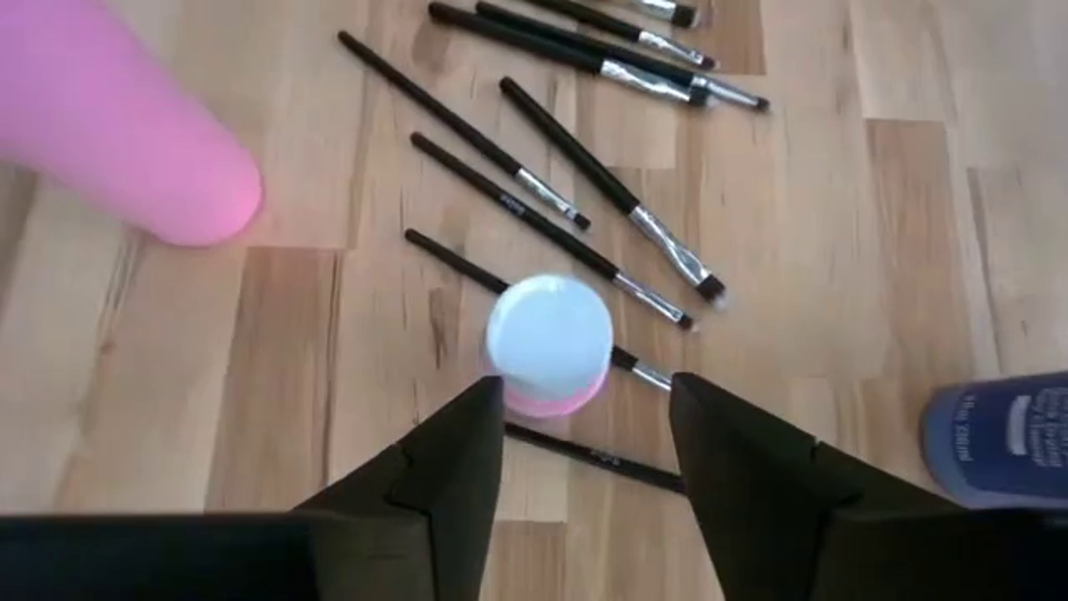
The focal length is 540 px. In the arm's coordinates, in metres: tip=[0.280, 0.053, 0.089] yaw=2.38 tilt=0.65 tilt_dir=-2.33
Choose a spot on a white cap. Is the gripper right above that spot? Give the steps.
White cap: at (548, 344)
Going straight down, the gripper lands at: (574, 426)
Offset right in the picture ≈ -0.010 m
Offset up in the picture ≈ 0.015 m
Picture right, in the arm's axes = (cos(yaw), sin(yaw)) = (cos(2.38), sin(2.38)) = (-0.724, 0.690)
Picture up, in the arm's axes = (-sin(yaw), cos(yaw)) = (-0.690, -0.724)
Move = offset right · picture right + offset up · picture up = -0.010 · (-0.724, 0.690) + 0.015 · (-0.690, -0.724) = (-0.003, -0.018) m
New position = tip + move = (0.280, 0.053) + (-0.003, -0.018) = (0.277, 0.035) m
Distance to move = √((-0.003)² + (-0.018)²) = 0.018 m
Lined up (within 0.02 m)? 0.018 < 0.02, so yes
